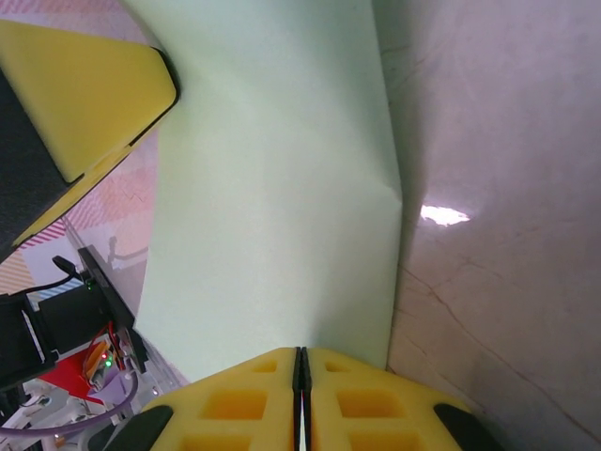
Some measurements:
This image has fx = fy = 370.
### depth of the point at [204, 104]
9.7 cm

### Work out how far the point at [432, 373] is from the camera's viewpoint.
6.6 cm

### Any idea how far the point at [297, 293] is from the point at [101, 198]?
22.4 cm

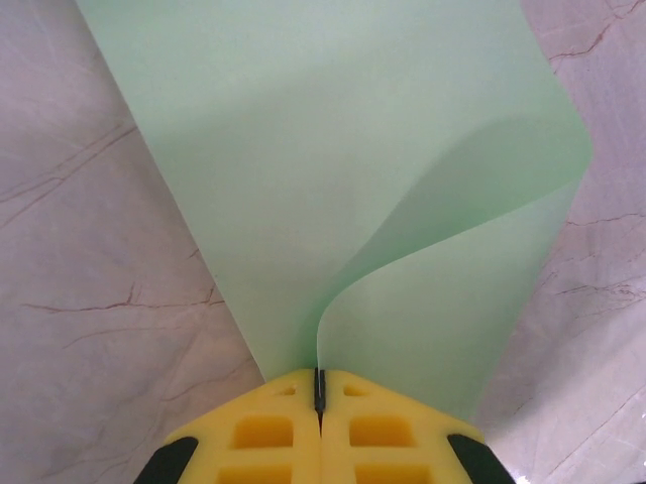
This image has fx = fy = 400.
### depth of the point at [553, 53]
11.3 cm

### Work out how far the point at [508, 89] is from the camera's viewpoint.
10.7 cm

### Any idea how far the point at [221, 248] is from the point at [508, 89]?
8.8 cm

